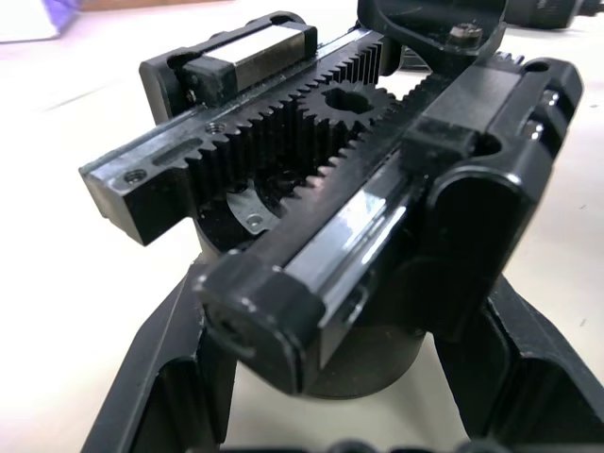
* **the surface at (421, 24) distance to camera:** 0.077 metres
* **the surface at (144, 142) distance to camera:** 0.060 metres
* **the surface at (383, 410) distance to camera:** 0.087 metres
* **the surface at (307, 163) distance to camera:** 0.074 metres
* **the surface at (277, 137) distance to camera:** 0.068 metres
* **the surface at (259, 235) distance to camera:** 0.064 metres
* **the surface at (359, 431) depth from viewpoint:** 0.084 metres
